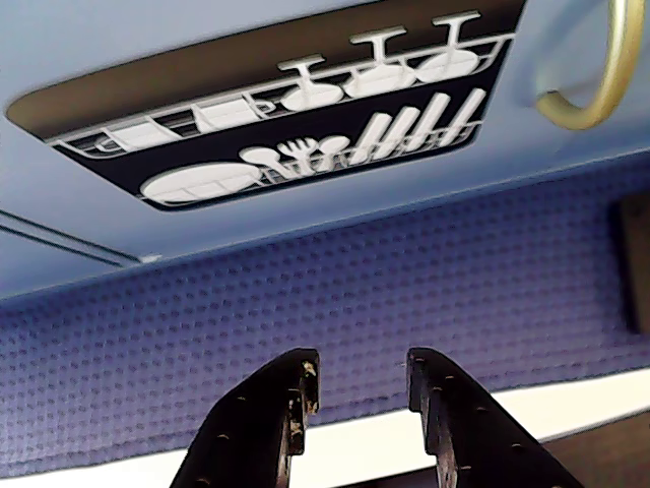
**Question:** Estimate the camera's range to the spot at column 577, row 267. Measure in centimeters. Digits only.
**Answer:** 41.2

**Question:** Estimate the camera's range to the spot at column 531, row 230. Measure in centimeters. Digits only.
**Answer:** 41.7

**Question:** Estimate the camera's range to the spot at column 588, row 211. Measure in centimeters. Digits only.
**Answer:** 41.7

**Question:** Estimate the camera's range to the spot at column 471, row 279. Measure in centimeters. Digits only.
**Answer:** 41.5

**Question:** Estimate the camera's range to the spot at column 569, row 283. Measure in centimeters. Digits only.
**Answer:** 41.1

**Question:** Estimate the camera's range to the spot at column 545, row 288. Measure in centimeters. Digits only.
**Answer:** 41.2

